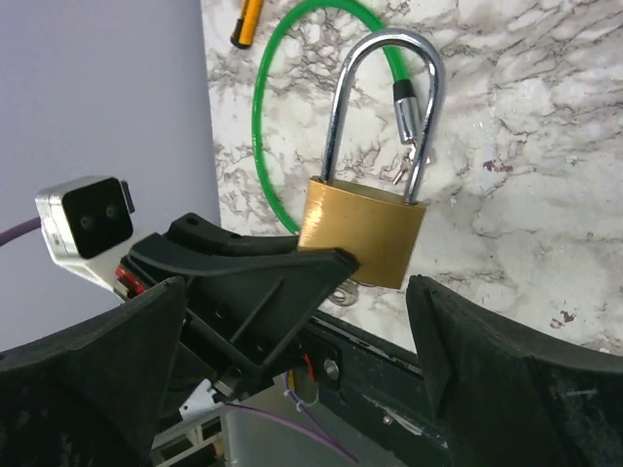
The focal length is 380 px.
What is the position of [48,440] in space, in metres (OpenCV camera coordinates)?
(-0.048, 0.037, 0.069)

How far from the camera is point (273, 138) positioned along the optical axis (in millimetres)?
554

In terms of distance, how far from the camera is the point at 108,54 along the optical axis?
2.031ft

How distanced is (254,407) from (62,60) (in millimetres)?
694

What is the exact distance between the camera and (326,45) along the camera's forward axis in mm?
440

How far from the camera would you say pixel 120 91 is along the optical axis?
63.9 cm

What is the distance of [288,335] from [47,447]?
14.2 centimetres

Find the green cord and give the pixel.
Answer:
[258,107]

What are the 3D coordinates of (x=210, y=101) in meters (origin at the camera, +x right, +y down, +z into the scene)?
(-0.185, -0.240, 0.678)

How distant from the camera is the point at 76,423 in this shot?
77 millimetres

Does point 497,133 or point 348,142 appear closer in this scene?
point 497,133

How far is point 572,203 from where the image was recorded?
0.280 metres

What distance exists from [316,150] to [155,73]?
0.382m

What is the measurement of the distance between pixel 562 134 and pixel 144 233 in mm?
305

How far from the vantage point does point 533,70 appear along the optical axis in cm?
28.3

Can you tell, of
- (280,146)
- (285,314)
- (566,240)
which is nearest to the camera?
(285,314)

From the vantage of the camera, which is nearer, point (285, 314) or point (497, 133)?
point (285, 314)

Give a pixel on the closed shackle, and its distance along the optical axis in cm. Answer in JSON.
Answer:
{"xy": [393, 37], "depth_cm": 15.1}

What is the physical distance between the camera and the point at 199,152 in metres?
0.743
